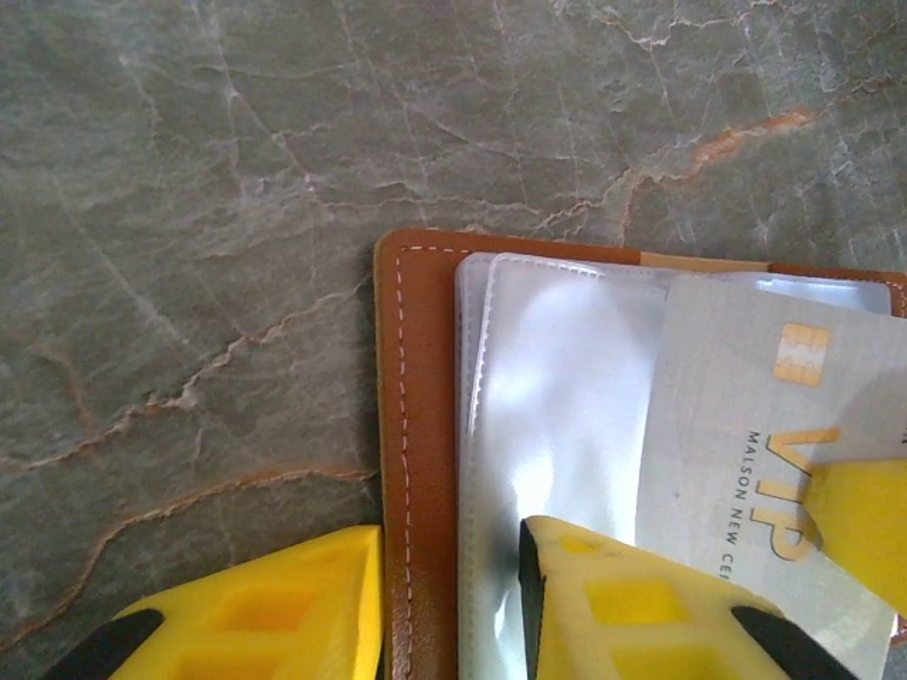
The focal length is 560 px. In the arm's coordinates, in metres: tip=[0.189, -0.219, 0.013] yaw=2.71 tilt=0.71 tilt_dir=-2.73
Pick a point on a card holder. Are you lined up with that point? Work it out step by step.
Card holder: pixel (411, 425)
Where the gripper would land if lowered straight down: (453, 547)
Offset right in the image ≈ -0.008 m
Offset up in the image ≈ 0.022 m
Image right, in the arm's axes = (cos(yaw), sin(yaw)) = (cos(2.71), sin(2.71)) = (-0.908, 0.418)
Image up, in the arm's axes = (-sin(yaw), cos(yaw)) = (-0.418, -0.908)
Move = offset right × image right + offset up × image up = -0.008 × (-0.908, 0.418) + 0.022 × (-0.418, -0.908) = (-0.002, -0.023) m
Goal = tip + move = (0.189, -0.219) + (-0.002, -0.023) = (0.187, -0.242) m
Distance to move = √((-0.002)² + (-0.023)²) = 0.023 m
Lined up (within 0.02 m)? 0.023 ≥ 0.02, so no
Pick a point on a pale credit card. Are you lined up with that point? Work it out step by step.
Pale credit card: pixel (737, 411)
Where the gripper would land if lowered straight down: (453, 547)
Offset right in the image ≈ 0.054 m
Offset up in the image ≈ 0.022 m
Image right, in the arm's axes = (cos(yaw), sin(yaw)) = (cos(2.71), sin(2.71)) = (-0.908, 0.418)
Image up, in the arm's axes = (-sin(yaw), cos(yaw)) = (-0.418, -0.908)
Move = offset right × image right + offset up × image up = 0.054 × (-0.908, 0.418) + 0.022 × (-0.418, -0.908) = (-0.058, 0.003) m
Goal = tip + move = (0.189, -0.219) + (-0.058, 0.003) = (0.131, -0.216) m
Distance to move = √((-0.058)² + 0.003²) = 0.058 m
Lined up (within 0.02 m)? 0.058 ≥ 0.02, so no
